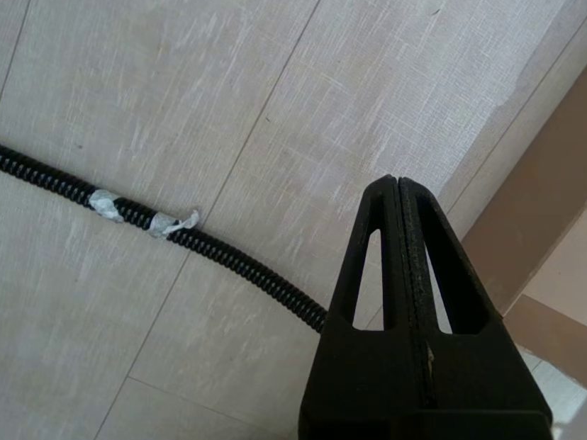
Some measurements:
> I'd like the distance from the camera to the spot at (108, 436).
56.3 cm
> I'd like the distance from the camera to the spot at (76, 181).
43.9 cm
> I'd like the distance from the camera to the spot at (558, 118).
36.3 cm
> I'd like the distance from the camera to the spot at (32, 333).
51.4 cm
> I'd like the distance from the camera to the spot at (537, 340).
35.3 cm
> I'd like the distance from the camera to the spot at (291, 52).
38.0 cm
